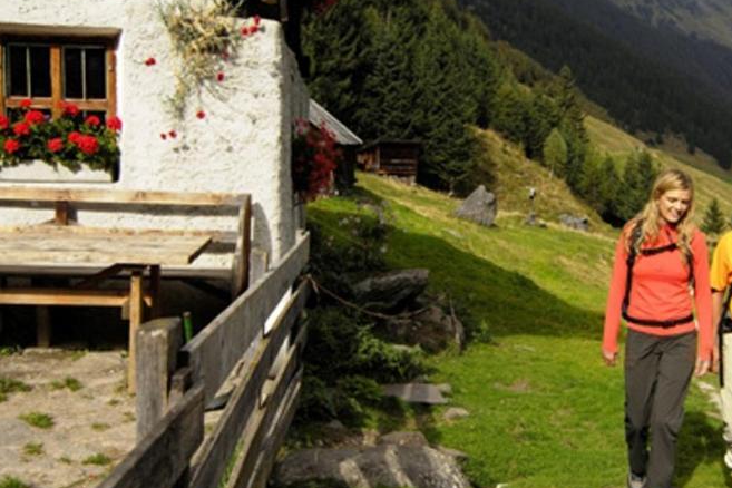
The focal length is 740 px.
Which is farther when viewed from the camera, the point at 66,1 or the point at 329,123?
the point at 329,123

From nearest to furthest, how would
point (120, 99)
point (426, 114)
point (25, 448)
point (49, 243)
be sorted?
point (25, 448) < point (49, 243) < point (120, 99) < point (426, 114)

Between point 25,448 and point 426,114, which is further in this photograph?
point 426,114

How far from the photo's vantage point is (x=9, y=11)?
26.7ft

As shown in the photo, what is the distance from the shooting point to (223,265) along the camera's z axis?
331 inches

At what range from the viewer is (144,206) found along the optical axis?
27.4 feet

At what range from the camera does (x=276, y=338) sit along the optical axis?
5.87 metres

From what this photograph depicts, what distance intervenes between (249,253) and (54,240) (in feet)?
5.91

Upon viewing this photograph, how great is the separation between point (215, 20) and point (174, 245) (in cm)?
251

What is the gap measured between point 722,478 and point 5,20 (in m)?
8.49

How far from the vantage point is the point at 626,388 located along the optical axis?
5.90 metres

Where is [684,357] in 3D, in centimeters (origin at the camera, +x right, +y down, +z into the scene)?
(247, 88, 553)

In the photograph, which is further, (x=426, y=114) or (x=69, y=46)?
(x=426, y=114)

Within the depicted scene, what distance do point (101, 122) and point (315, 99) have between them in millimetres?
47458

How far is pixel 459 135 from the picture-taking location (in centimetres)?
6409

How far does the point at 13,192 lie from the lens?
8080 millimetres

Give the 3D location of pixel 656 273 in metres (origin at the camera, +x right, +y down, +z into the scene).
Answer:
(2.25, 0.23, 5.53)

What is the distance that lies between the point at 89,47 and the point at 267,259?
3.12 m

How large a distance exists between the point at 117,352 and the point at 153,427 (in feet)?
19.8

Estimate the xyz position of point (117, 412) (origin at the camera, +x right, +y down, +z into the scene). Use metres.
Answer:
(-2.11, 1.44, 6.61)

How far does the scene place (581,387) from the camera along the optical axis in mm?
10662

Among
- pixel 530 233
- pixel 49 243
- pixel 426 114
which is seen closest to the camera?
pixel 49 243

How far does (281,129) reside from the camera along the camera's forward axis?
8182 millimetres
